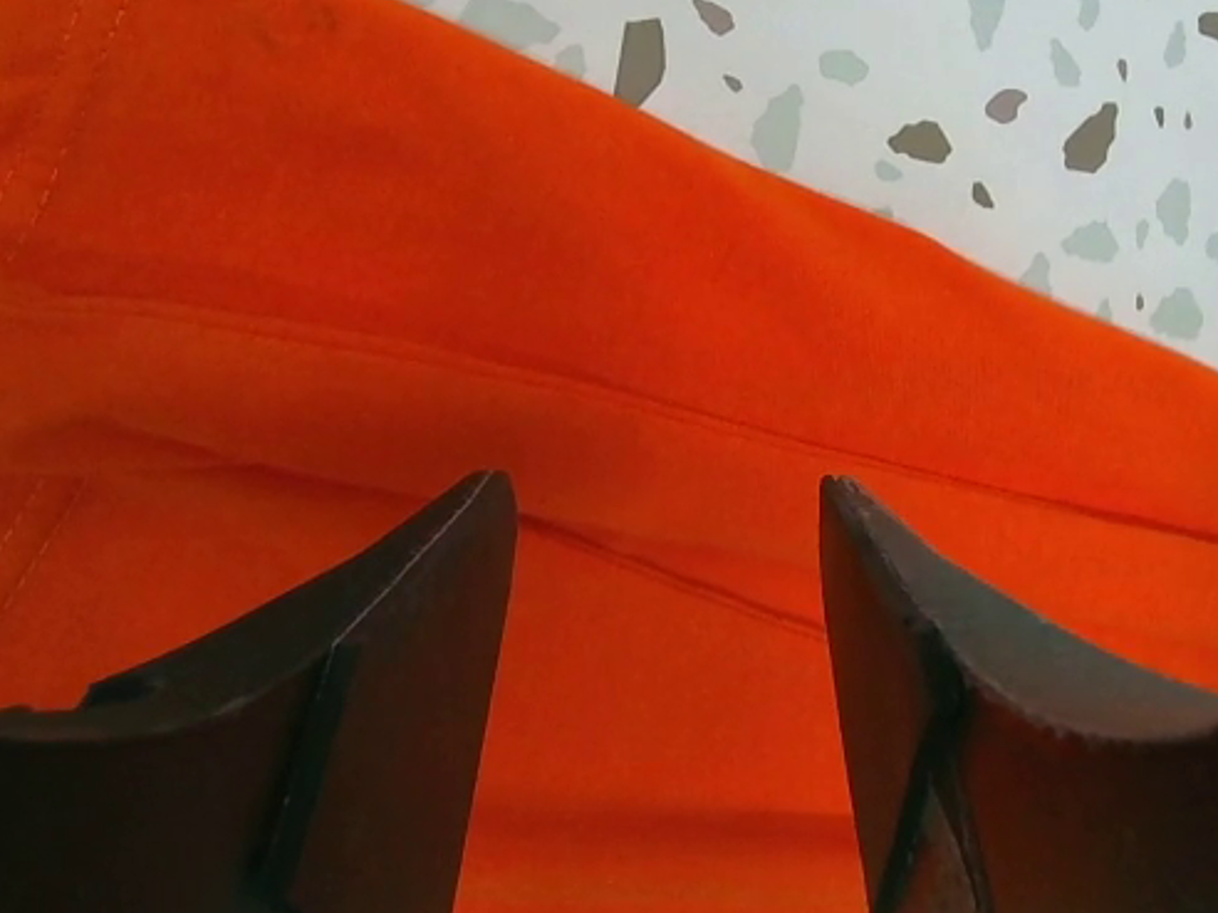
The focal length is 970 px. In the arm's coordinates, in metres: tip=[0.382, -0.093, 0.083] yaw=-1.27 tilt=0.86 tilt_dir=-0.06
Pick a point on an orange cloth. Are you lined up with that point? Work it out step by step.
Orange cloth: pixel (273, 253)
Spot straight below the gripper: (563, 434)
Error right in the image: about -0.055 m
Error up in the image: about 0.037 m
Image right, in the arm's axes = (cos(yaw), sin(yaw)) = (cos(-1.27), sin(-1.27)) = (0.296, -0.955)
Image up, in the arm's axes = (-sin(yaw), cos(yaw)) = (0.955, 0.296)
Move = error right * image right + error up * image up = -0.055 * (0.296, -0.955) + 0.037 * (0.955, 0.296) = (0.019, 0.063) m
Goal = tip + move = (0.382, -0.093) + (0.019, 0.063) = (0.401, -0.030) m
Distance to move = sqrt(0.019^2 + 0.063^2) = 0.066 m
Lined up (within 0.02 m)? 0.066 >= 0.02, so no
